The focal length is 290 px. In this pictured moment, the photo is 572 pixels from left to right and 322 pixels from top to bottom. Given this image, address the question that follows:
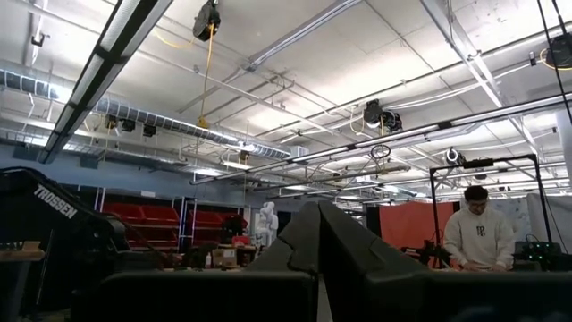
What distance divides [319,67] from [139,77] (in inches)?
78.80

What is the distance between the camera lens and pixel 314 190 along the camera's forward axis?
17.477ft

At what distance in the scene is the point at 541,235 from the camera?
3210mm

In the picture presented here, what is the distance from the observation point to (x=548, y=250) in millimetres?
1941

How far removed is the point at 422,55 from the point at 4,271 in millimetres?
4206

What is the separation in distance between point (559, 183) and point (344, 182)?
304.7 centimetres

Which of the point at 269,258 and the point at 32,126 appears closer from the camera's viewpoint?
the point at 269,258

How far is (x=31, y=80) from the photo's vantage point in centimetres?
280.9

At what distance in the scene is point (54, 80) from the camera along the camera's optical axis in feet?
9.54

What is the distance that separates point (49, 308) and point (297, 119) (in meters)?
3.70

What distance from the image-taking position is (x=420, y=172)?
5.11 m

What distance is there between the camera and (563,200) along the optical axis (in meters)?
3.27

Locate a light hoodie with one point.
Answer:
(478, 234)

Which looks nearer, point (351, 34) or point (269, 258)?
point (269, 258)

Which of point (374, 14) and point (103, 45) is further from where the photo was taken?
point (374, 14)

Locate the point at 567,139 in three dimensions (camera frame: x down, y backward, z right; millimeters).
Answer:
(-261, -3349, 3286)

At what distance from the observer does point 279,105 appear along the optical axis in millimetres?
3857

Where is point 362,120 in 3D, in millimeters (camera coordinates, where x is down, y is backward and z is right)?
(-611, -4205, 1093)
